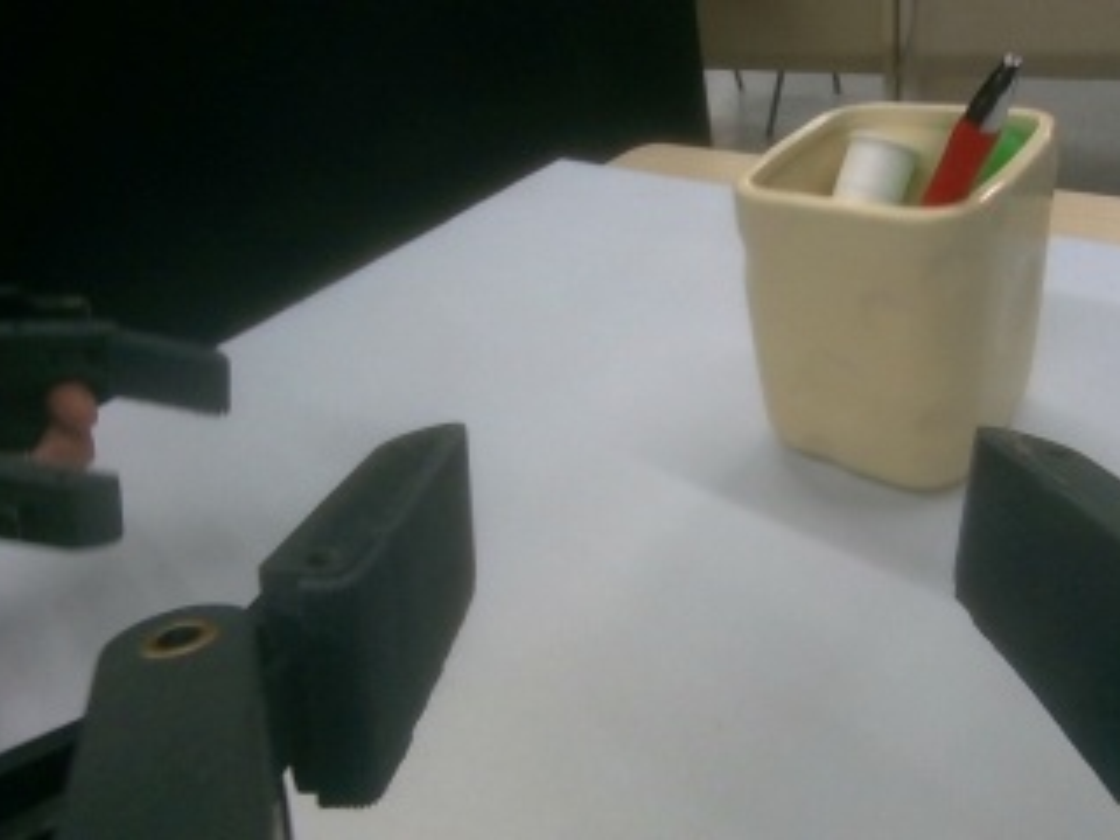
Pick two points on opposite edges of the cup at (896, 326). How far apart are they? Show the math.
Actual size ≈ 13.4 cm
Endpoints: (896, 106), (896, 481)
Size in pixels = 481 − 106 = 375 px
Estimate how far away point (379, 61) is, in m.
0.63
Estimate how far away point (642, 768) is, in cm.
21.7
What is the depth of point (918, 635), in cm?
23.2
